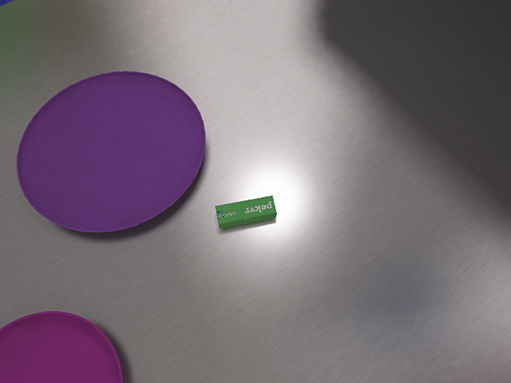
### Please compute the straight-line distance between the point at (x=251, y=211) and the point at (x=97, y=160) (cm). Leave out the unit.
18.6

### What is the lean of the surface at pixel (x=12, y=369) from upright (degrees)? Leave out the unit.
90

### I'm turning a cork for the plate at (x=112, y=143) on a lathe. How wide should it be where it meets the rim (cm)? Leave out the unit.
20.4

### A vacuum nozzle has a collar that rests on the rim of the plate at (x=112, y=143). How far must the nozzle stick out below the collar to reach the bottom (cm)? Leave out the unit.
1.1

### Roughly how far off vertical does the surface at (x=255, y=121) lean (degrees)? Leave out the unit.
90

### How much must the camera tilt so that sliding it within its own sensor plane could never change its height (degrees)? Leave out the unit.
25

